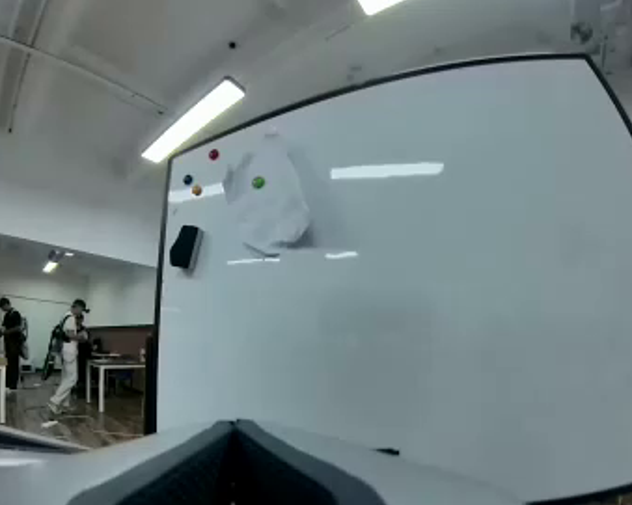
Prompt: Give the depth of pixel (252, 321) relative to the camera.
(1) 1.3 feet
(2) 2.0 feet
Response: 2

Prompt: Checking: how far is pixel (478, 334) from pixel (310, 54)?
(1) 4.5 feet
(2) 7.7 feet
Response: 2

Prompt: Which one is deeper in the image, pixel (478, 334) or pixel (310, 54)?
(1) pixel (310, 54)
(2) pixel (478, 334)
Response: 1

Prompt: Please give distance of pixel (2, 364) from pixel (109, 177).
(1) 8.9 feet
(2) 5.3 feet
(3) 3.2 feet
Response: 1

